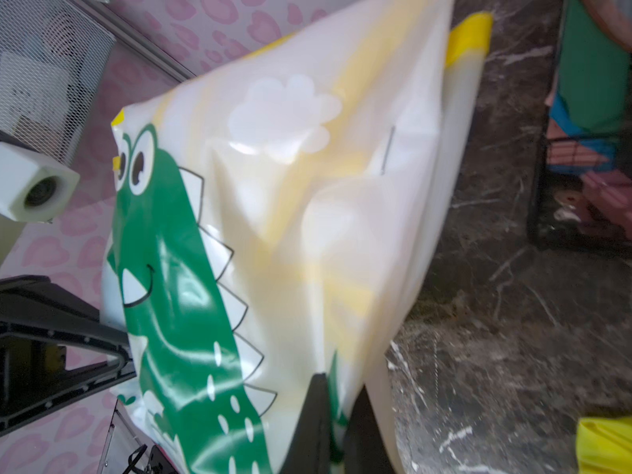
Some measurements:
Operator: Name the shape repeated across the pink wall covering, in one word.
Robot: hearts
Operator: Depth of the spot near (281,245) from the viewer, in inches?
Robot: about 3.8 inches
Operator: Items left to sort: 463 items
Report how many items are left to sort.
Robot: 463 items
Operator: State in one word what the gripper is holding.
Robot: bag
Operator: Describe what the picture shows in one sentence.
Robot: A gripper holds up a white and yellow plastic bag with a green cartoon crocodile or dinosaur on it, above a dark marbled surface beside a pink patterned covering.
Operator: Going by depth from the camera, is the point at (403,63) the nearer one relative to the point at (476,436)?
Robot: yes
